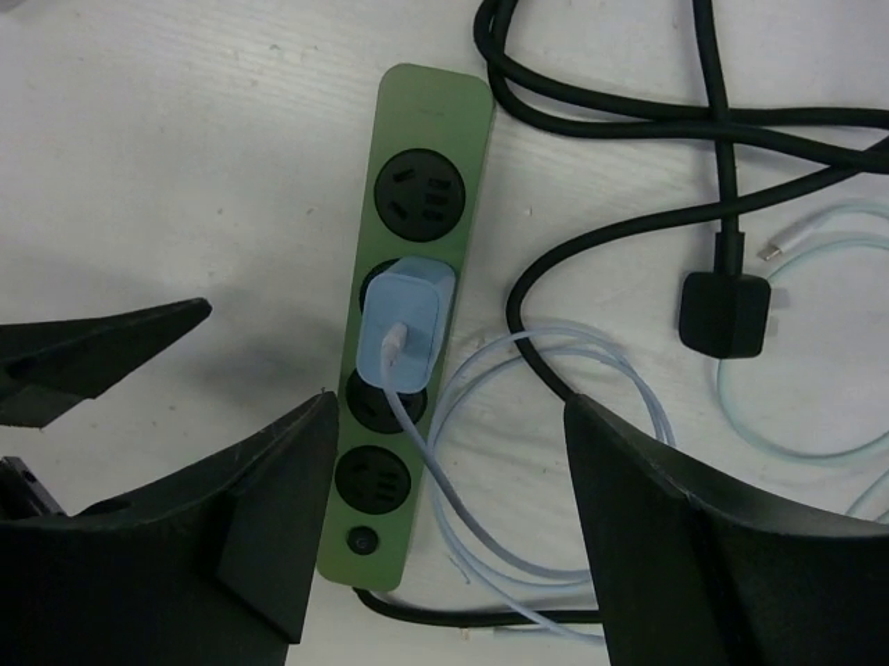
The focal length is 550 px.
Suppose someone exchanges the positions of the socket at x=418, y=139 and the loose black plug at x=723, y=312; where would the loose black plug at x=723, y=312 sit relative to the socket at x=418, y=139 in the photo, left or right?
Answer: left
If the photo were flipped horizontally, which side would the loose black plug at x=723, y=312 be on, left or right?
Answer: left
